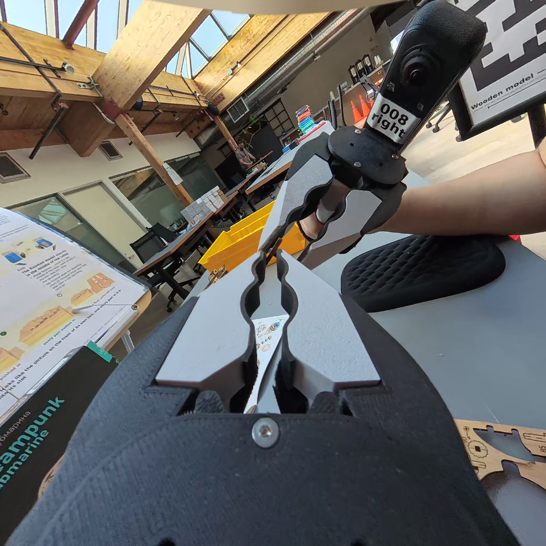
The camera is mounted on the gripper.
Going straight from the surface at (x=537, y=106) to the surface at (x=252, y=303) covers 785 millimetres.
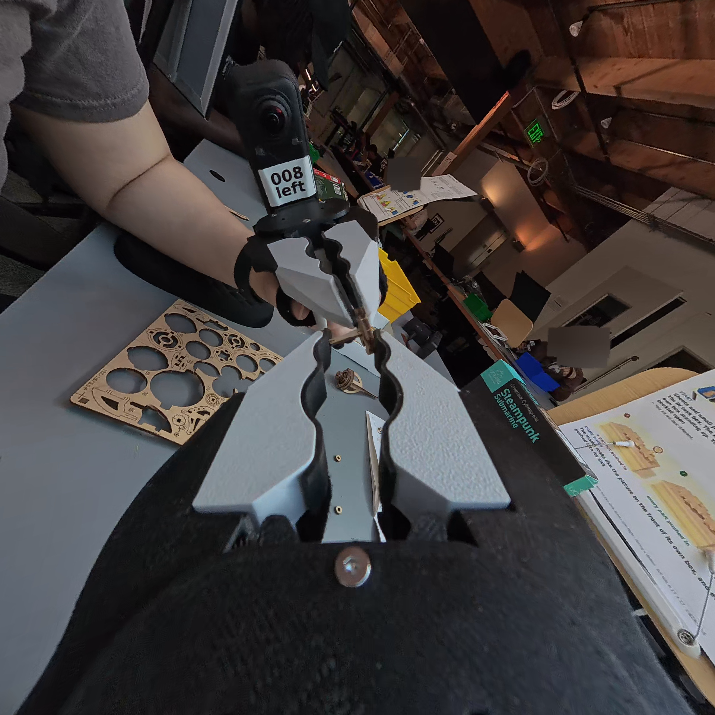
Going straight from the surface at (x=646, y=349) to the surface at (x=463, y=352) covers 2919 millimetres.
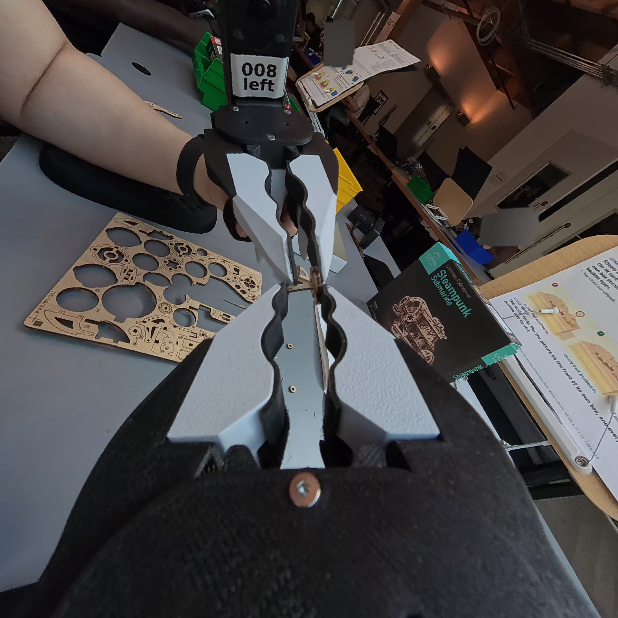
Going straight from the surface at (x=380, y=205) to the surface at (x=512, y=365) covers 3285 millimetres.
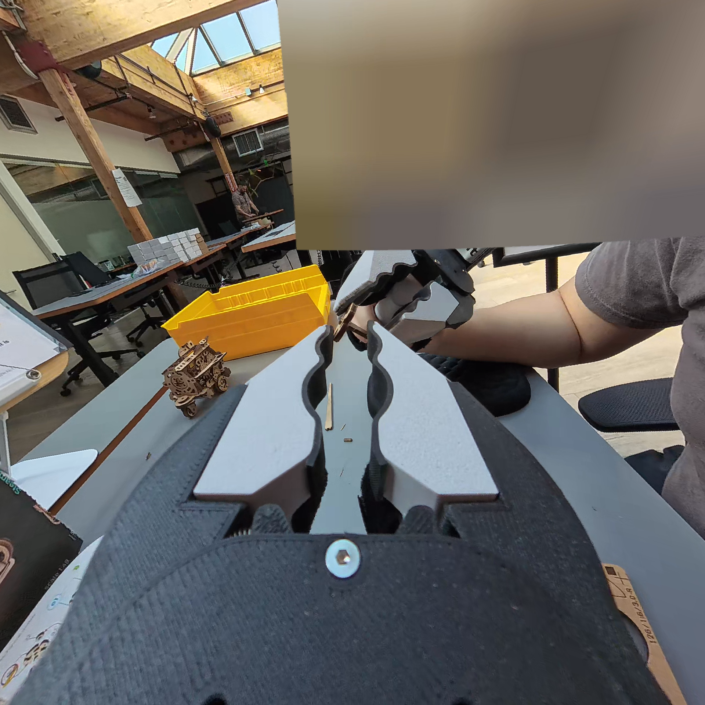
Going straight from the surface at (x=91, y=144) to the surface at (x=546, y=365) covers 5301 millimetres.
